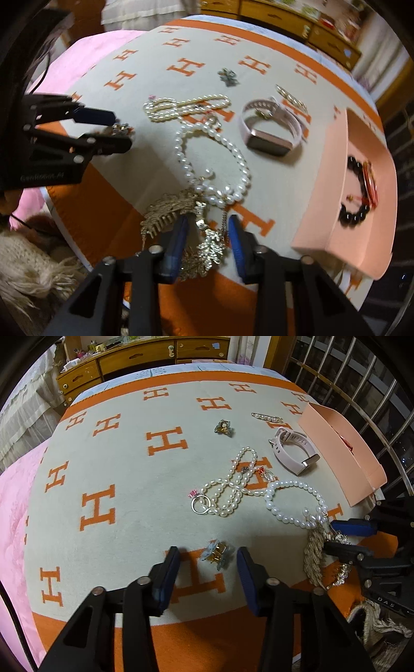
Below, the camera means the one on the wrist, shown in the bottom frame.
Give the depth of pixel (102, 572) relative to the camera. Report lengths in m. Maybe 0.114 m.
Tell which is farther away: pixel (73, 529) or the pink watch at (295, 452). My answer is the pink watch at (295, 452).
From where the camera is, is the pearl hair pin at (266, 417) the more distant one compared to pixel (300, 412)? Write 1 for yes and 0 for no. 0
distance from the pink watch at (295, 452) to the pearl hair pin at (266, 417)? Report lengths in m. Somewhere around 0.075 m.
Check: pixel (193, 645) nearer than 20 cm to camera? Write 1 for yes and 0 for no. 1
